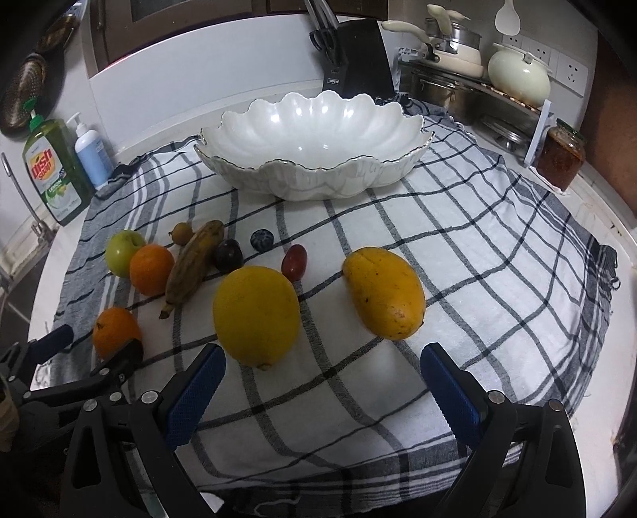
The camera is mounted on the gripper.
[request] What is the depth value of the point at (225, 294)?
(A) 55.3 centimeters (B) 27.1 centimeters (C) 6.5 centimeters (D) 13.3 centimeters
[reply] D
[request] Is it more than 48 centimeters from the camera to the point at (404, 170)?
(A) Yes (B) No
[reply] B
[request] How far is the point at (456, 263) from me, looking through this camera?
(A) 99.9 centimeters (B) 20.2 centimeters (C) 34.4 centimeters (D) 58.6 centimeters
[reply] B
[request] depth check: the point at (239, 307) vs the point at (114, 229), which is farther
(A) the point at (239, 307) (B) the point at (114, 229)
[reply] B
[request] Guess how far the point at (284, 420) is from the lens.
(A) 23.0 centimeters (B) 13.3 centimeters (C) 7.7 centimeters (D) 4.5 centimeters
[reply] B
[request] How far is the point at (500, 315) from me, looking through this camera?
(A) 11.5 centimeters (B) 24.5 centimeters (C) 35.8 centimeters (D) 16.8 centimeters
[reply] D
